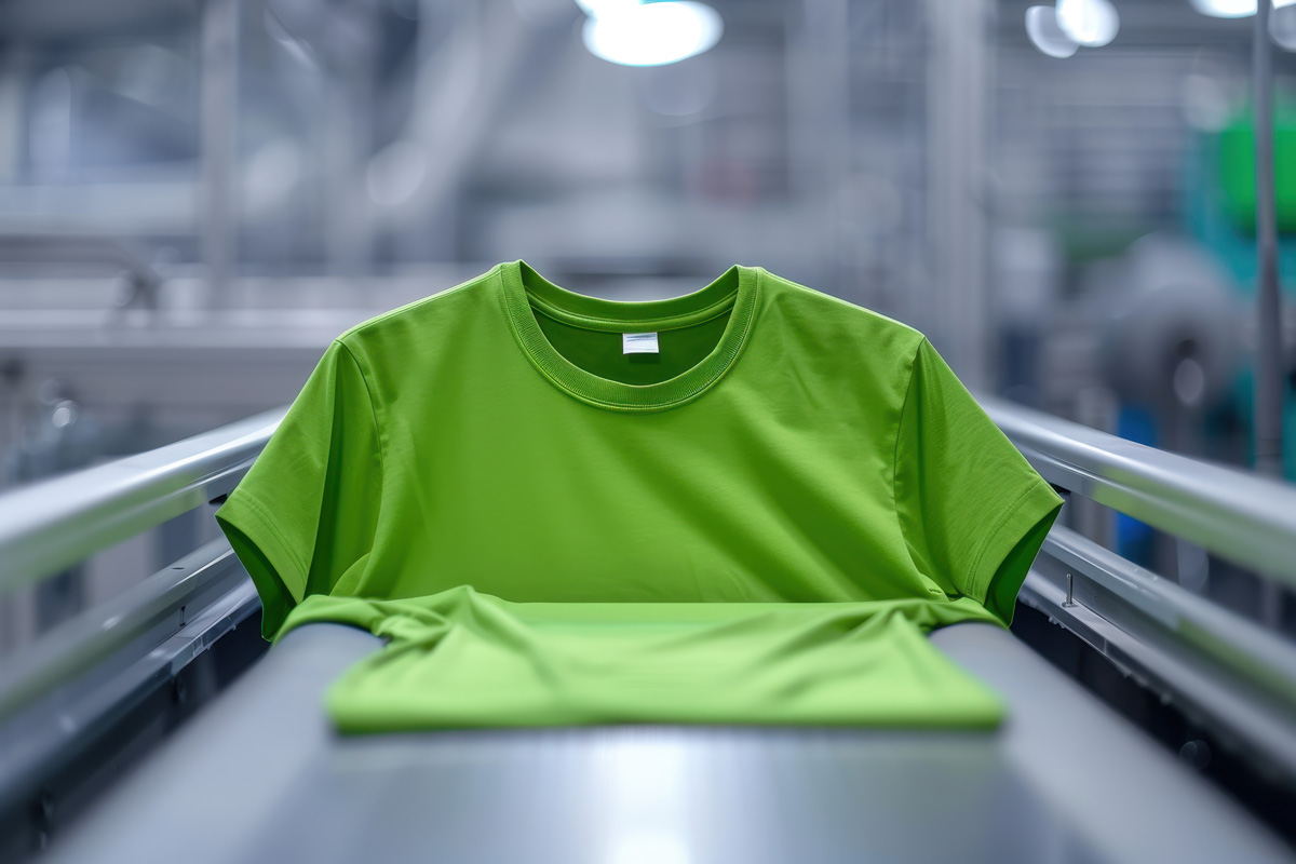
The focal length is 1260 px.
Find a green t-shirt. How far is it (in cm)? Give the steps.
Position in the image: (631, 495)
Opposite edges: (216, 514), (1045, 488)
Apparent size = √((1045 − 216)² + (514 − 488)²) = 829 px
Actual size ≈ 63.0 cm
Depth = focal length × actual size ÷ apparent size = 1260 × 63.0 ÷ 829 = 95.8 cm
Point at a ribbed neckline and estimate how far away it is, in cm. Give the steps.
Position in the image: (628, 320)
Opposite edges: (513, 328), (746, 338)
Apparent size = √((746 − 513)² + (338 − 328)²) = 233 px
Actual size ≈ 18.3 cm
Depth = focal length × actual size ÷ apparent size = 1260 × 18.3 ÷ 233 = 99.0 cm
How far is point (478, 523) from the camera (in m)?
0.949
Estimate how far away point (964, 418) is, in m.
0.943
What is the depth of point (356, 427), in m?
0.949
